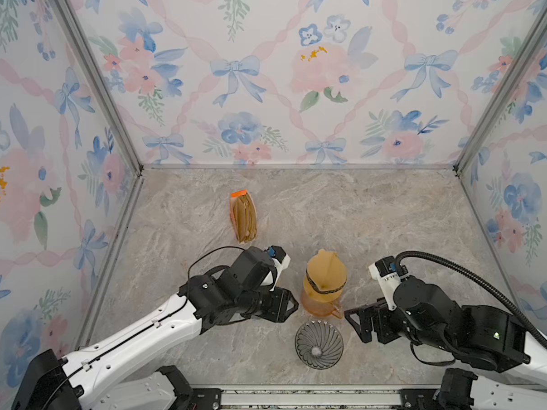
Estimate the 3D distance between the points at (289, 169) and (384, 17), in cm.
56.1
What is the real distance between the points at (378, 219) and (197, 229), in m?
0.585
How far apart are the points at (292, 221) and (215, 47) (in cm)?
56.4
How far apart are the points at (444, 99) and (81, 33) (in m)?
1.070
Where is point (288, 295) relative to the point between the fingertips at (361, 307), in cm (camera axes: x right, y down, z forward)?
-15.6, -3.2, -2.2
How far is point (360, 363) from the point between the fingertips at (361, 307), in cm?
20.1
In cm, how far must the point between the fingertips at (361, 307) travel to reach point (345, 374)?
21.0
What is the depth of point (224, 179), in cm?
120.8
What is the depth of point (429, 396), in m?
0.763
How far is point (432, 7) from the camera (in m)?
0.875
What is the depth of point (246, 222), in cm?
101.3
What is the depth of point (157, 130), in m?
1.167
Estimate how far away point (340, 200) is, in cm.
115.4
